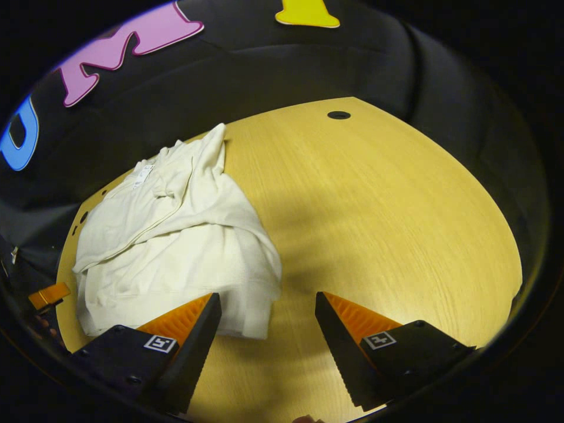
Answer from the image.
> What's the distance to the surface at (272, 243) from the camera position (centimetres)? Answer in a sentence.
I'd say 21.5 centimeters.
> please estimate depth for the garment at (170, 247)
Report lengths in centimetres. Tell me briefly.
Approximately 22.2 centimeters.
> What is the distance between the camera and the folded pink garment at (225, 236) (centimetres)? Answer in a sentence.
I can't spot any folded pink garment.
